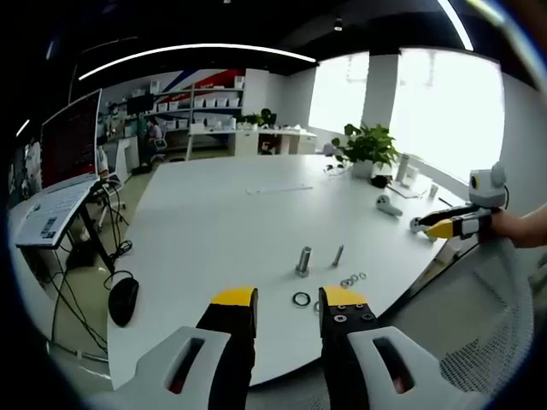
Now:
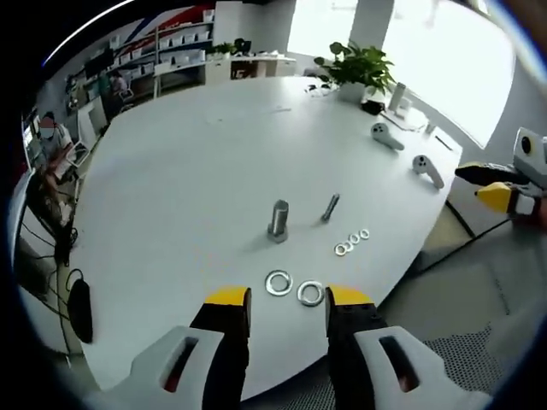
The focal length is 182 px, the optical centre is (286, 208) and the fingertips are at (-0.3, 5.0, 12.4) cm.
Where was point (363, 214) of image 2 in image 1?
[364, 262]
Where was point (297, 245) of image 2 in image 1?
[315, 279]
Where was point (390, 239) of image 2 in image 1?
[383, 279]
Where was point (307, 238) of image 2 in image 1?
[322, 275]
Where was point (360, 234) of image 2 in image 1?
[360, 275]
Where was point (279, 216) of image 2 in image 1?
[305, 256]
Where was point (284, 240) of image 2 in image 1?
[306, 276]
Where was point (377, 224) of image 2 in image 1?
[373, 269]
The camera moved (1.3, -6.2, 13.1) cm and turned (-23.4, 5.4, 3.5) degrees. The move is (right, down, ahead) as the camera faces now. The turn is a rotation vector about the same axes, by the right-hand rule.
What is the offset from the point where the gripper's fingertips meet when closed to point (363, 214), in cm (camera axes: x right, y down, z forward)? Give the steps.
In image 1: (364, 262)
Lens distortion: too large to triangulate
Depth ≈ 31.3 cm
Right of the camera ≈ 14.2 cm
Down from the camera ≈ 1.1 cm
Offset = (right, down, depth) − fingertips = (14.2, 1.1, 31.3) − (-0.3, 5.0, 12.4) = (14.5, -3.9, 18.9) cm
If I closed now, would that point be between the fingertips? no
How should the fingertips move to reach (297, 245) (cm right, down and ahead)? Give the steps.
In image 1: (315, 279)
Lens distortion: too large to triangulate
Depth ≈ 26.0 cm
Right of the camera ≈ 1.7 cm
Down from the camera ≈ 5.4 cm
Offset = (right, down, depth) − fingertips = (1.7, 5.4, 26.0) − (-0.3, 5.0, 12.4) = (2.0, 0.4, 13.6) cm
If I closed now, would that point be between the fingertips? no
